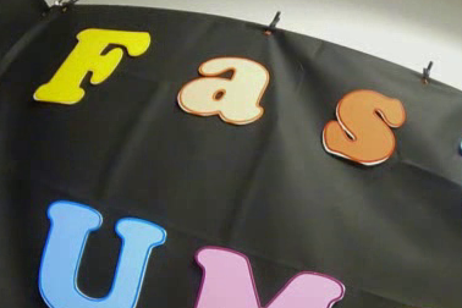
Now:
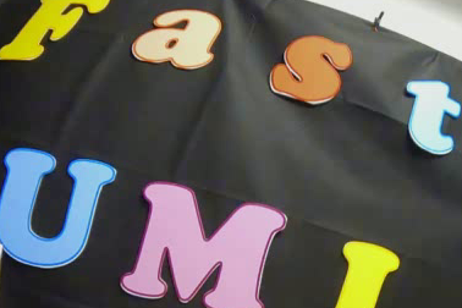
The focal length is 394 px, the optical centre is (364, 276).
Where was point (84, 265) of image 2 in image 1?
out of view
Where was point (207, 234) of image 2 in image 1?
[262, 302]
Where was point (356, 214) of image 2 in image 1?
[413, 281]
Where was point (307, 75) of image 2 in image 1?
[360, 133]
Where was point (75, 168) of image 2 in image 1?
[122, 226]
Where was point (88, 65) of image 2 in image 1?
[132, 114]
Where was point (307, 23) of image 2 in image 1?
[356, 75]
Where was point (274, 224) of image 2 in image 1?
[332, 294]
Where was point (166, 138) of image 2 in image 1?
[218, 200]
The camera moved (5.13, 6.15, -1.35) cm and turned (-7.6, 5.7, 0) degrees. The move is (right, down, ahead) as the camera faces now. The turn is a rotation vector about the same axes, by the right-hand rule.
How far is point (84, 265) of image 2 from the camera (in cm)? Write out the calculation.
Match in image 1: out of view, so can't triangulate
Estimated depth ~ 76.4 cm
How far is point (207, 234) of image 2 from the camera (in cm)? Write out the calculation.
Match in image 1: (262, 302)
Lens distortion: too large to triangulate
Estimated depth ~ 87.6 cm
